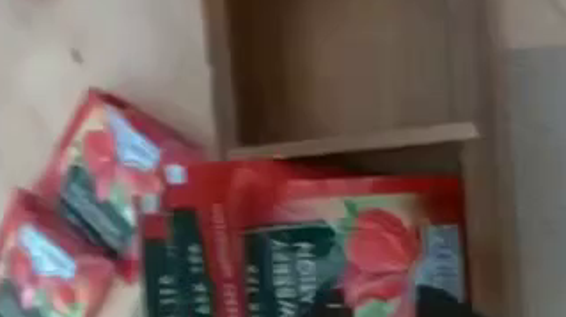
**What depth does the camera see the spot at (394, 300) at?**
Maybe 13.1 cm.

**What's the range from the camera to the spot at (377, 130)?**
The spot at (377, 130) sits about 19.7 cm away.

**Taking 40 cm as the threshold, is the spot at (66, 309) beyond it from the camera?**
no

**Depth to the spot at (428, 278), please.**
Roughly 13.3 cm.

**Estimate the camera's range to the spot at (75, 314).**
Its depth is about 26.1 cm.

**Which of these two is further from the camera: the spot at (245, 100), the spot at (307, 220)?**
The spot at (245, 100) is deeper.

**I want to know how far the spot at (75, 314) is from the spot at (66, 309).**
Around 0.5 cm.

